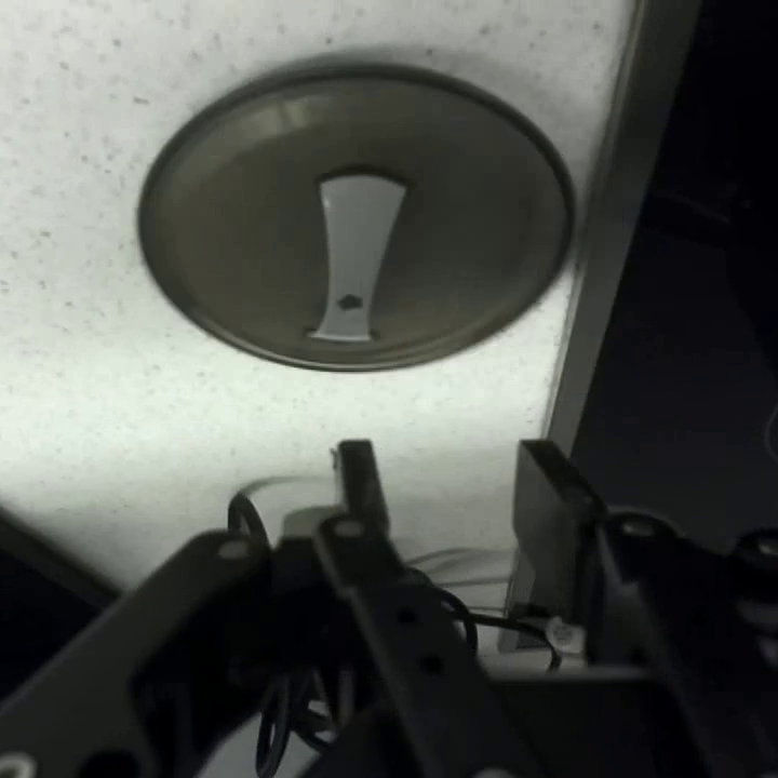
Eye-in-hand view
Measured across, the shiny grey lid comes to 11.2 cm.
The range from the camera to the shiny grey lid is 18.9 cm.
